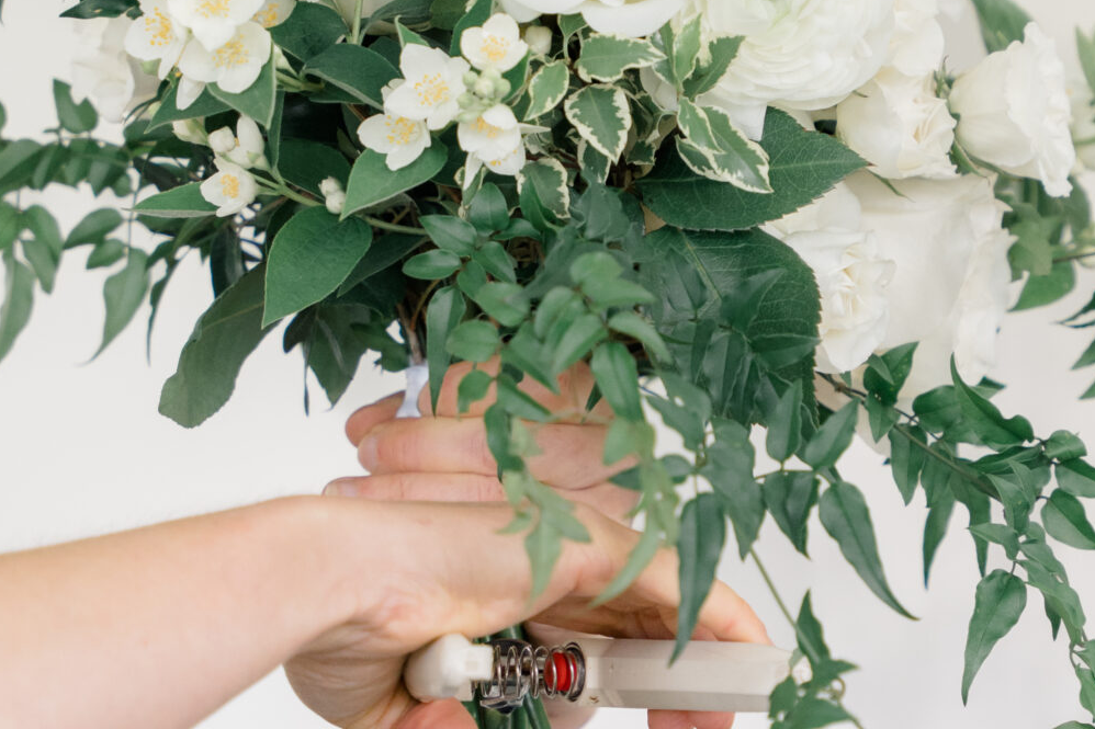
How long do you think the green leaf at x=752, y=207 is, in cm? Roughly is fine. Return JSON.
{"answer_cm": 6}
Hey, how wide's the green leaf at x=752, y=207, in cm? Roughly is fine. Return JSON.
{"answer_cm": 3}
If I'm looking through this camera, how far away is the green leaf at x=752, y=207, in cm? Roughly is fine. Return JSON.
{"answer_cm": 75}
